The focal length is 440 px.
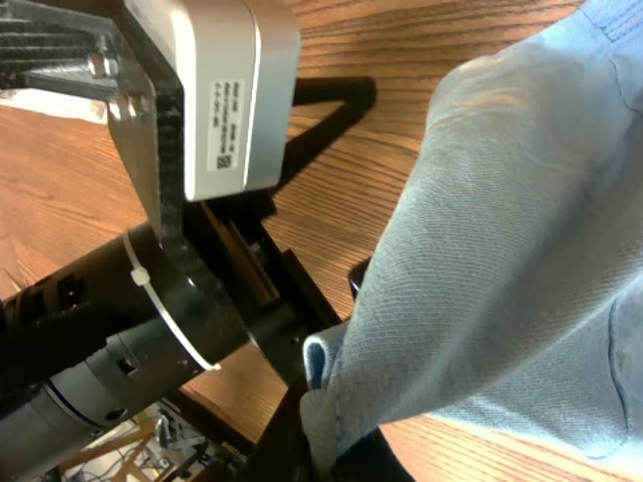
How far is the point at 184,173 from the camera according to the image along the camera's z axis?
10.0 cm

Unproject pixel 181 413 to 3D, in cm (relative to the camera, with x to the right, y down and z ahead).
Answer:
(-17.0, 20.9, 52.6)

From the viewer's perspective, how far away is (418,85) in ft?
0.805

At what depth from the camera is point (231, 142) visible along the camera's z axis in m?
0.098

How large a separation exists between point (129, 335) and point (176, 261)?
0.027 metres

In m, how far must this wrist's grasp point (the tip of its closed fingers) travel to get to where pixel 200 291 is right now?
0.056

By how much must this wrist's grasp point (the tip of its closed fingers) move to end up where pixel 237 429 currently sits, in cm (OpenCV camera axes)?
(-9.6, 18.1, 40.2)

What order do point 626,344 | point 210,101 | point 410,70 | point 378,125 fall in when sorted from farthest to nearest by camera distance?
point 378,125
point 410,70
point 626,344
point 210,101

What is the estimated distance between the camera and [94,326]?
0.129 meters

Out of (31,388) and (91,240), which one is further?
(91,240)

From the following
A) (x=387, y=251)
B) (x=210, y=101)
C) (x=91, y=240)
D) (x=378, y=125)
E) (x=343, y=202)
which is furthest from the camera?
(x=91, y=240)

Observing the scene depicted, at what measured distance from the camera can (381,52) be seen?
0.825 feet

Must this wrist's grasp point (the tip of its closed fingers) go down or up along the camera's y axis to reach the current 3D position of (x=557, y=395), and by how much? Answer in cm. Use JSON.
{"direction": "down", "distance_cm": 4.1}

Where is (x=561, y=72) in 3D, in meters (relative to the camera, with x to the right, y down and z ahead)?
(0.108, -0.076, 0.193)

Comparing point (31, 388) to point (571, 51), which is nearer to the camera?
point (31, 388)

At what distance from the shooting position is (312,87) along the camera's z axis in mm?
186

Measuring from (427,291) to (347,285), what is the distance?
0.218m

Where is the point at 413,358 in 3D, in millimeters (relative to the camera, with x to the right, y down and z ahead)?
(22, 28, 103)

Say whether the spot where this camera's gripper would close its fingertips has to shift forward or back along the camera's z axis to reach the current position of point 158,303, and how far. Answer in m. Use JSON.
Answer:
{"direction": "forward", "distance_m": 0.037}

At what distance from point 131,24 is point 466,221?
99 millimetres

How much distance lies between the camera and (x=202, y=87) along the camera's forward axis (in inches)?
3.38

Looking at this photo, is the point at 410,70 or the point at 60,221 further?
the point at 60,221

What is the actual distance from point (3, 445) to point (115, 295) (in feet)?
0.177

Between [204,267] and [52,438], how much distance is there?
0.229 ft

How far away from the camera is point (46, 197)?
0.590m

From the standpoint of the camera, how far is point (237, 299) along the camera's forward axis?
0.133 meters

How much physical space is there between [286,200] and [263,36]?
24.9 centimetres
